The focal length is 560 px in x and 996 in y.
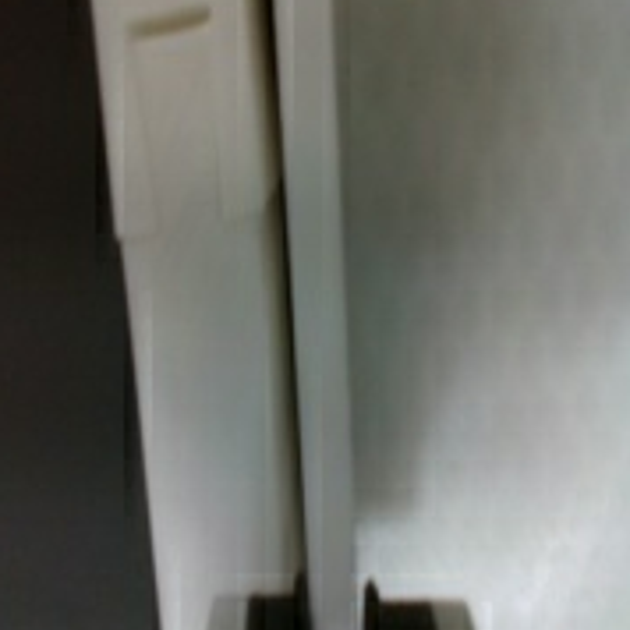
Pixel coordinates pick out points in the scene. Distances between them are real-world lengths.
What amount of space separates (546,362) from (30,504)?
10.6 centimetres

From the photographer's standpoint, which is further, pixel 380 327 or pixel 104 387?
pixel 104 387

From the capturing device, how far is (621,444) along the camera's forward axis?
11.0 centimetres

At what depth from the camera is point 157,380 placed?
81mm

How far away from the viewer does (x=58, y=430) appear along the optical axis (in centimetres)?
11.4

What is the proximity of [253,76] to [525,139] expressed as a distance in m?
0.05

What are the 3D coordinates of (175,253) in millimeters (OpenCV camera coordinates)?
(-20, -5, 79)

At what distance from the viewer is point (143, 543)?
0.381ft

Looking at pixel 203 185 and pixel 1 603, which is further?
pixel 1 603

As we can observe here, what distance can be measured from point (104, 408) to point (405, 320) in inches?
2.54

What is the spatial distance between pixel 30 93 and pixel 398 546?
0.08 meters

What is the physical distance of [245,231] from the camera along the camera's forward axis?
7.9cm

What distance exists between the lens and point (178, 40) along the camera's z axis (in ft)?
0.25

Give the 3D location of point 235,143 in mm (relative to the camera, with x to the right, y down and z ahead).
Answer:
(-11, -13, 77)

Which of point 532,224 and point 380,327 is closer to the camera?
point 380,327

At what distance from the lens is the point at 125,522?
116mm

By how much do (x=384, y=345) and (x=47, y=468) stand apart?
0.246ft

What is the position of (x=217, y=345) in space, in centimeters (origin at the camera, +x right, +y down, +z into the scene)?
(-1.3, 0.2, 7.7)

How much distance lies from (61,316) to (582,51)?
0.10 metres

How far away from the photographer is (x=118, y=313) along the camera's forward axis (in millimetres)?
110

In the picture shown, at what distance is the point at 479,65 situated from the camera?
10.2 cm
